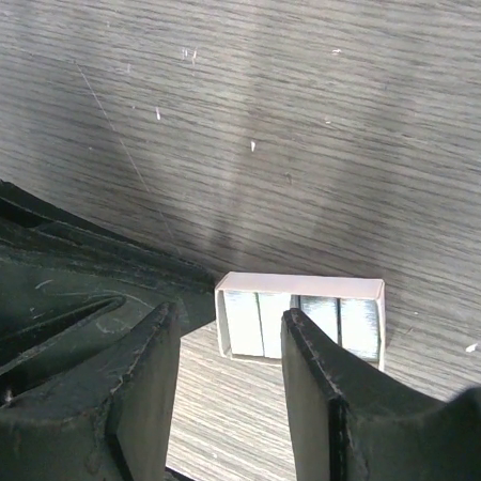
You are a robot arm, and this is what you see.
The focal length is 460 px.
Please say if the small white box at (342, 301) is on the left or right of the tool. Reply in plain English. With respect to the fingers, the small white box at (342, 301) is located on the right.
